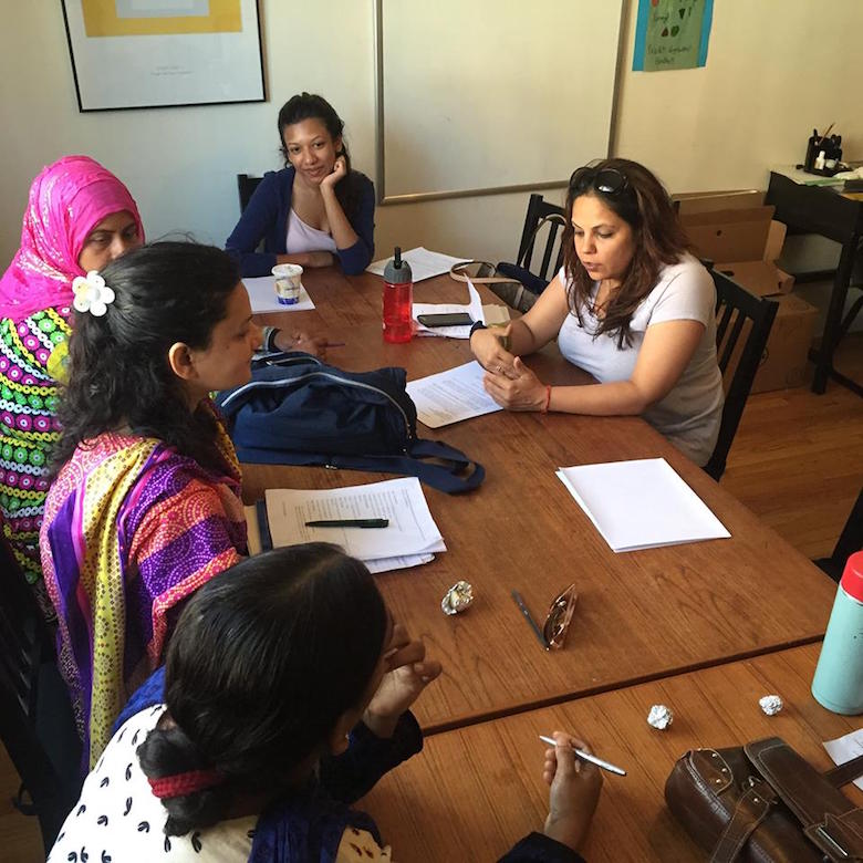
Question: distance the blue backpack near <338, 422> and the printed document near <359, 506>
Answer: 0.21 metres.

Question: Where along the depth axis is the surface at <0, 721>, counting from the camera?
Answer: 1.86 metres.

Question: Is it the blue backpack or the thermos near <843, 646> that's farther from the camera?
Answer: The blue backpack.

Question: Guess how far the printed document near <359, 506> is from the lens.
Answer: 2.28 metres.

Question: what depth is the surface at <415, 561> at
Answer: 2.13 metres.

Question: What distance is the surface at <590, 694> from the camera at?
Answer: 1.88 metres.

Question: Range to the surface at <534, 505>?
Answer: 2.29 metres.

